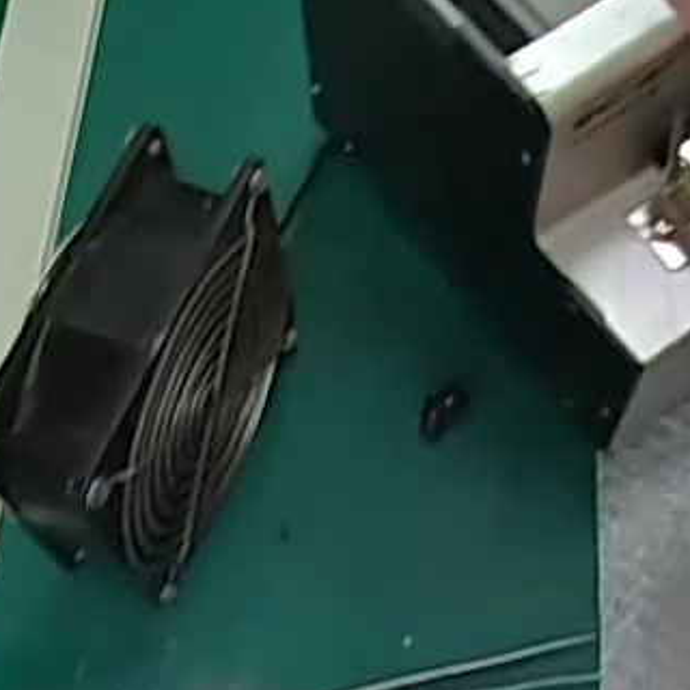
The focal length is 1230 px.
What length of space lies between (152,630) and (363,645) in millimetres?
73

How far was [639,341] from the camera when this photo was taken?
370 millimetres

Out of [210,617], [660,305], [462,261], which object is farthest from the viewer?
[462,261]

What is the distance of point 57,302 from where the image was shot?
34.5 centimetres

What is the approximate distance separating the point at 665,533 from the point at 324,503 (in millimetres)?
119

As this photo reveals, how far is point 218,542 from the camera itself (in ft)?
1.413

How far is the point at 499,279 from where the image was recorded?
45.6 centimetres

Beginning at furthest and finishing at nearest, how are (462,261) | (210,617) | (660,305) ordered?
(462,261) > (210,617) > (660,305)

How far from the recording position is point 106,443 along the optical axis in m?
0.329

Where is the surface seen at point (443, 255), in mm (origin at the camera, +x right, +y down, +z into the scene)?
(37, -34, 469)

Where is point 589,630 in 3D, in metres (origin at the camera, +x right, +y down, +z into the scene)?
(0.083, 0.096, 0.411)

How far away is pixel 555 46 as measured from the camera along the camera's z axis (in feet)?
1.112

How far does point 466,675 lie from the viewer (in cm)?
40.4

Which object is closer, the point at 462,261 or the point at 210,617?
the point at 210,617

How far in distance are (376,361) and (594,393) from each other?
8.0cm

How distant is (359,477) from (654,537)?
105 mm

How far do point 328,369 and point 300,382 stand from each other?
0.038 feet

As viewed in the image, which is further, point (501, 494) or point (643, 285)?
point (501, 494)

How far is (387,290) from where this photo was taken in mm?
467

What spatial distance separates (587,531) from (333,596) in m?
0.092

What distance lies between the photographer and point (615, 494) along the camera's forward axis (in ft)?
1.398

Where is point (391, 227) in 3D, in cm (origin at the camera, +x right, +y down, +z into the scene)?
(1.8, -4.5, 47.3)

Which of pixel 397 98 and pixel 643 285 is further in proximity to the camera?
pixel 397 98
